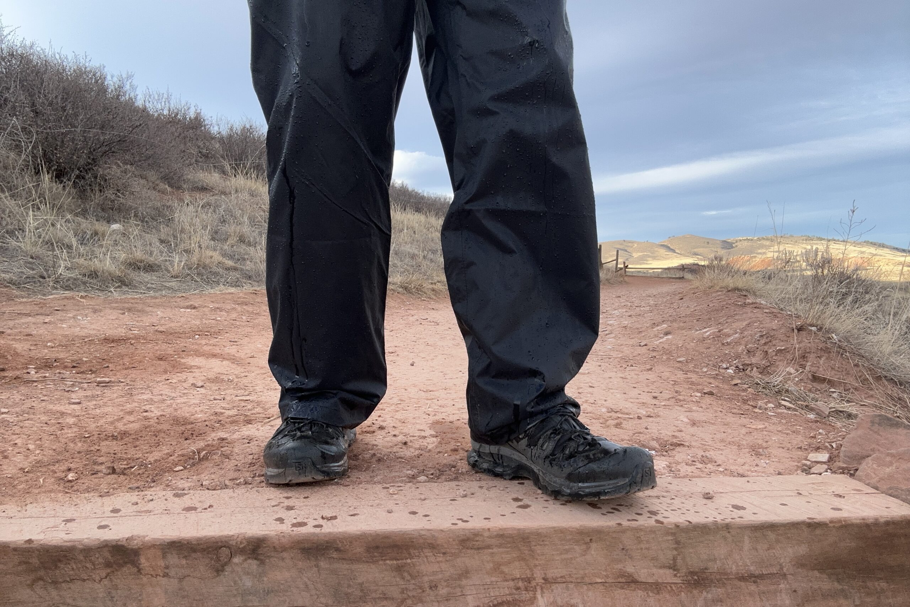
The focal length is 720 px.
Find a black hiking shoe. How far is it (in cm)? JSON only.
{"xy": [568, 461], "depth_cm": 98.5}
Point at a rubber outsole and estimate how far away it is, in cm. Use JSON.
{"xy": [555, 487], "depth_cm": 98.7}
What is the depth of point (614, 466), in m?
0.964
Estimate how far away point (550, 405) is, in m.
1.045
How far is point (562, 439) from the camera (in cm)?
100.5
